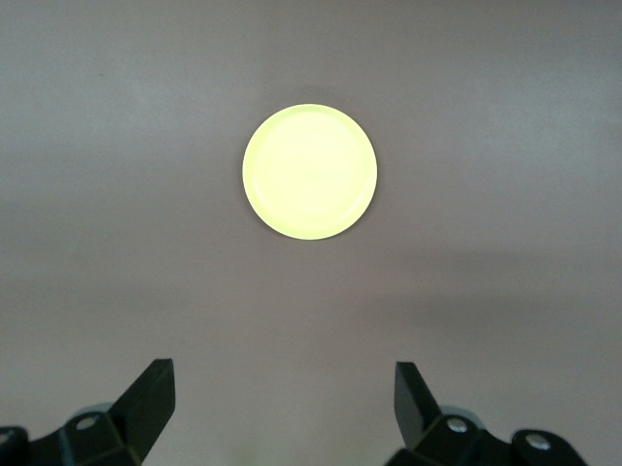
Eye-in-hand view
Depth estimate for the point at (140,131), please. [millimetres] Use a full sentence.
The depth of the point at (140,131) is 523 millimetres.
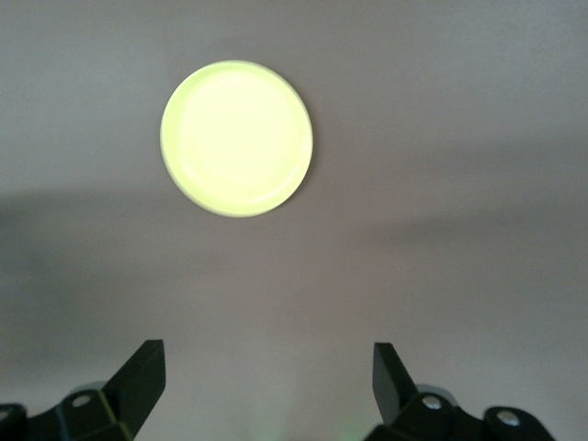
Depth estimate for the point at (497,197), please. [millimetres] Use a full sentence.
The depth of the point at (497,197) is 450 millimetres.
